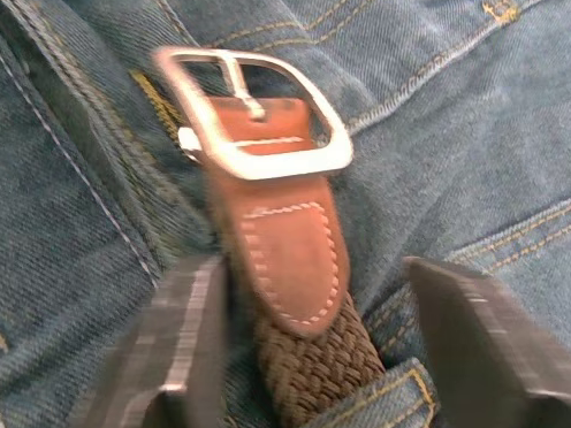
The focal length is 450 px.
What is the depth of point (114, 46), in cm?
11.7
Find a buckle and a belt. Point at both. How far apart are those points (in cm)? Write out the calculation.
Buckle: at (329, 158), depth: about 10.8 cm
Belt: at (273, 208), depth: about 10.1 cm
Offset across the image: about 1.8 cm
Depth offset = 10.8 - 10.1 = 0.7 cm
Distance = sqrt(offset across the image^2 + depth offset^2) = sqrt(1.8^2 + 0.7^2) = 1.9 cm
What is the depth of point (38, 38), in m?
0.104
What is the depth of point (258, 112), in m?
0.107
